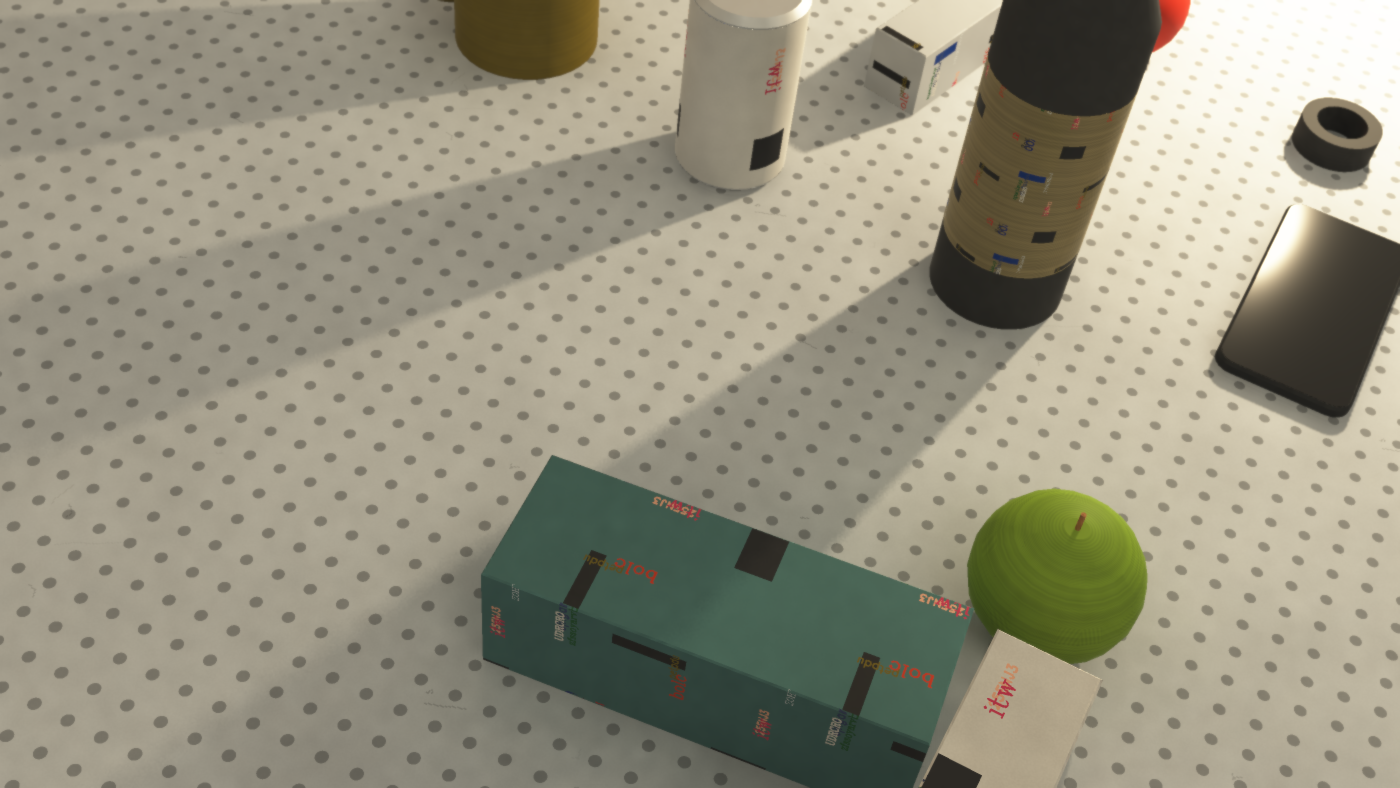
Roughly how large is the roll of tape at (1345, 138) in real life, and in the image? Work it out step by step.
True size ~ 4.9 cm
Edges: (1300, 116), (1373, 152)
Size in the image = sqrt((1373 - 1300)**2 + (152 - 116)**2) = 81 px
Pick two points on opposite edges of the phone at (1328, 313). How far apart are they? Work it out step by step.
True size ~ 7.5 cm
Edges: (1251, 280), (1379, 336)
Size in the image = sqrt((1379 - 1251)**2 + (336 - 280)**2) = 140 px
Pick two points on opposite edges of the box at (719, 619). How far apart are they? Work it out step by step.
True size ~ 9.6 cm
Edges: (678, 735), (753, 528)
Size in the image = sqrt((753 - 678)**2 + (735 - 528)**2) = 220 px
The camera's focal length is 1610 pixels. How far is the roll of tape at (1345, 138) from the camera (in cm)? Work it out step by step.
Distance = focal length * true size / size in the image = 1610 * 4.9 / 81 = 97.4 cm
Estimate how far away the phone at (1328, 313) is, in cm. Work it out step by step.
Distance = focal length * true size / size in the image = 1610 * 7.5 / 140 = 86.2 cm
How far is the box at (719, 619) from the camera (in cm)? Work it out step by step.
Distance = focal length * true size / size in the image = 1610 * 9.6 / 220 = 70.3 cm
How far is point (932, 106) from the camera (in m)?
1.013
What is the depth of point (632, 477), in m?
0.797
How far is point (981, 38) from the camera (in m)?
1.019
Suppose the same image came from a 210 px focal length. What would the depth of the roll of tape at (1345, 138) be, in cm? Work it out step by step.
Distance = focal length * true size / size in the image = 210 * 4.9 / 81 = 12.7 cm
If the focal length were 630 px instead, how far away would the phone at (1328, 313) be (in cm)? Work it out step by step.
Distance = focal length * true size / size in the image = 630 * 7.5 / 140 = 33.8 cm
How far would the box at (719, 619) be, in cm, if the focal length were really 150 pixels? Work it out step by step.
Distance = focal length * true size / size in the image = 150 * 9.6 / 220 = 6.5 cm
